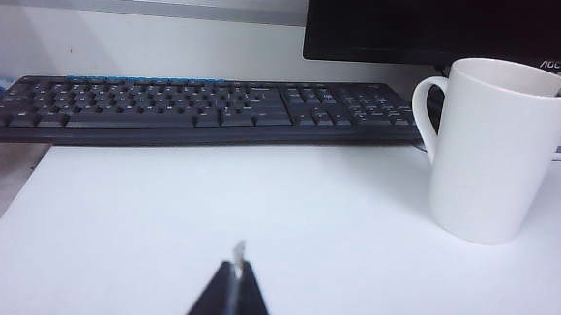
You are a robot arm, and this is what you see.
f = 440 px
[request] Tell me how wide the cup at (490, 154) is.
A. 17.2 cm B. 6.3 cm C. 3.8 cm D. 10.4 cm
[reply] D.
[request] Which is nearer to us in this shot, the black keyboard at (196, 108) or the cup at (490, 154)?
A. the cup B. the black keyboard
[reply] A.
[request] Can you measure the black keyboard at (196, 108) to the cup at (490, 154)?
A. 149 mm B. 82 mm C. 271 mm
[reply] C.
